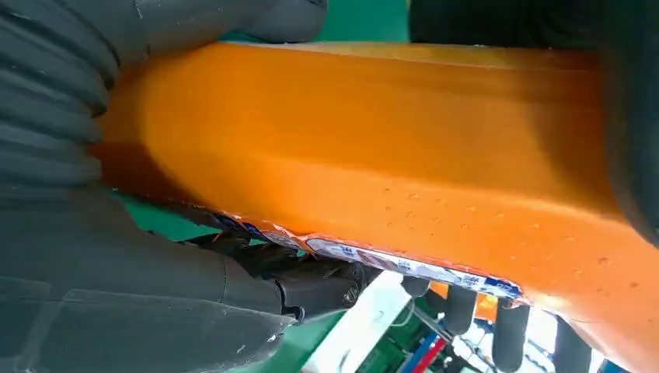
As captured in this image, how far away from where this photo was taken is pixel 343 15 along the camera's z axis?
307 millimetres

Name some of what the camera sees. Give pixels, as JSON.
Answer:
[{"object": "bottle", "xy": [389, 148]}]

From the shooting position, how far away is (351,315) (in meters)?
0.82
